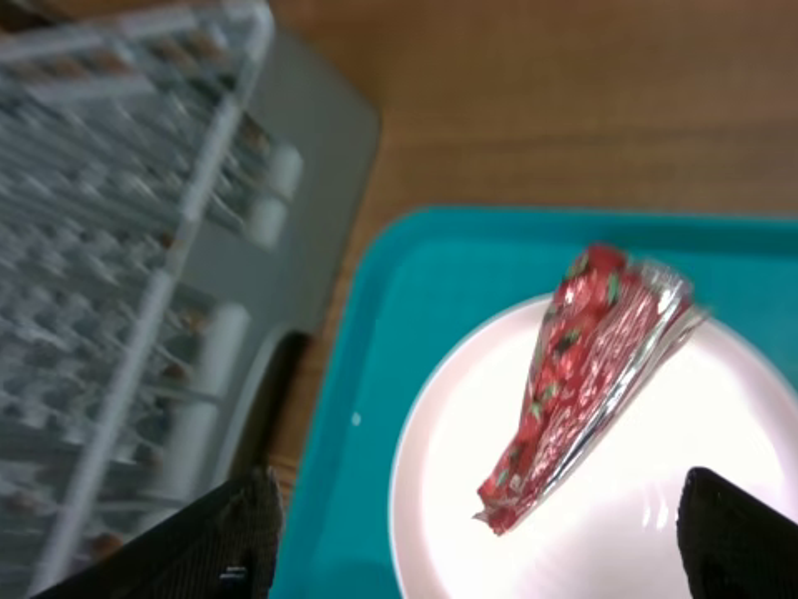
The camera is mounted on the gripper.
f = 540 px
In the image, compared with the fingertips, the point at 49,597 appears lower.
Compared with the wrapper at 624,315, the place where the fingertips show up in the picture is lower.
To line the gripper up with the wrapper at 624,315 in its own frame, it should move 60 mm right and 28 mm down.
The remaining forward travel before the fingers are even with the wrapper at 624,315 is 129 mm.
